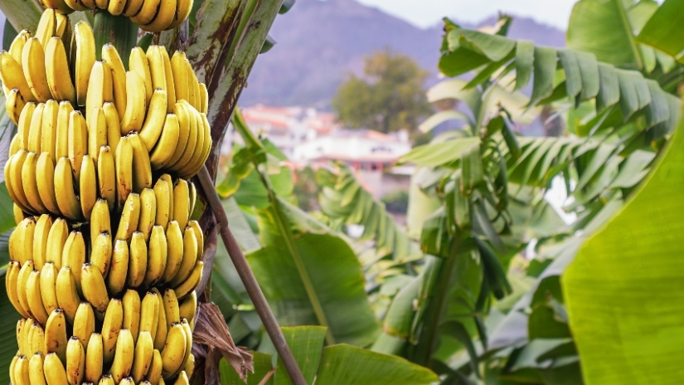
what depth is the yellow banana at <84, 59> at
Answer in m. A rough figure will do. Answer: 1.6
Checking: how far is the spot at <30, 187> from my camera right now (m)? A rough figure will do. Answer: 1.6
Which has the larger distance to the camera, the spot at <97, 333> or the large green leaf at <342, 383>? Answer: large green leaf at <342, 383>
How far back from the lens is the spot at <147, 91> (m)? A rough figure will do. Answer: 1.6
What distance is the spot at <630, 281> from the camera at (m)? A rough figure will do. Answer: 1.3
